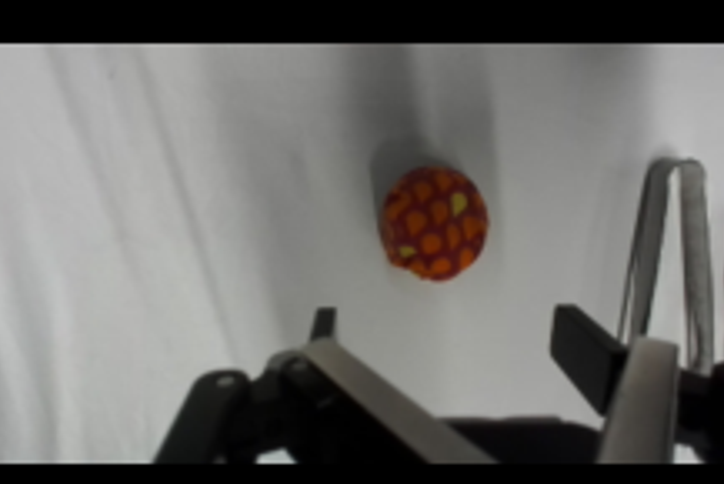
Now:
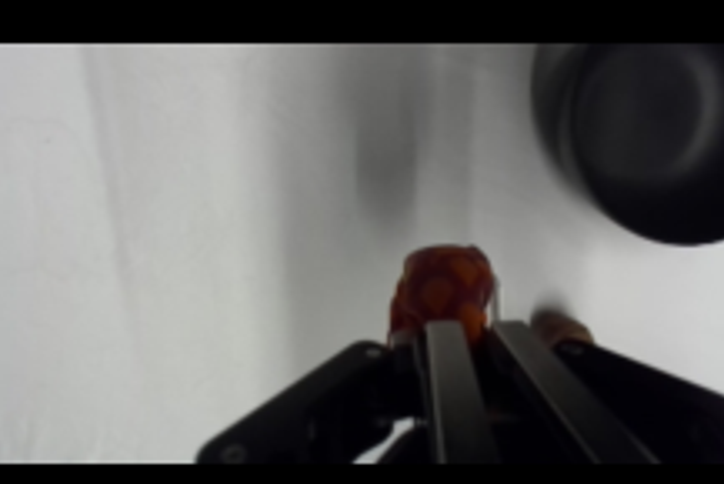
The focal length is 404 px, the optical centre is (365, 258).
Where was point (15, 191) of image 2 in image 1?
[85, 148]
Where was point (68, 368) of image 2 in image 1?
[178, 351]
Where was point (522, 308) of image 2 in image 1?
[721, 206]
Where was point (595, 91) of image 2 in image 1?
out of view
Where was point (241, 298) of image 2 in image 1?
[367, 242]
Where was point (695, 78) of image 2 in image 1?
out of view
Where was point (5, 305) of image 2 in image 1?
[97, 288]
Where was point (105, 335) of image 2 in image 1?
[213, 308]
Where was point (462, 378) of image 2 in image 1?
on the gripper
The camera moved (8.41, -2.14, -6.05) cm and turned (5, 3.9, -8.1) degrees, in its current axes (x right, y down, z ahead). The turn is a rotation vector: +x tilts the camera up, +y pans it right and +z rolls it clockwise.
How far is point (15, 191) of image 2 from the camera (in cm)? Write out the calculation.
In image 1: (85, 148)
Lens distortion: small
Without the rotation = (85, 148) rotated by (-5, -3.9, 8.1) degrees = (67, 140)
Disparity in x = 67 - 15 = 52 px
Pixels from centre = 67 - 365 = -298 px
Depth = (focal length · move right - pixels from centre · move ahead) / disparity = (404 · 8.41 - (-298) · (-6.05)) / 52 = (3397.64 - 1802.9) / 52 = 1594.74 / 52 = 30.7 cm
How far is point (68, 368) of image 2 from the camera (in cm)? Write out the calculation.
In image 1: (178, 351)
Lens distortion: small
Without the rotation = (178, 351) rotated by (-5, -3.9, 8.1) degrees = (124, 362)
Disparity in x = 124 - 68 = 56 px
Pixels from centre = 124 - 365 = -241 px
Depth = (focal length · move right - pixels from centre · move ahead) / disparity = (404 · 8.41 - (-241) · (-6.05)) / 56 = (3397.64 - 1458.05) / 56 = 1939.59 / 56 = 34.6 cm
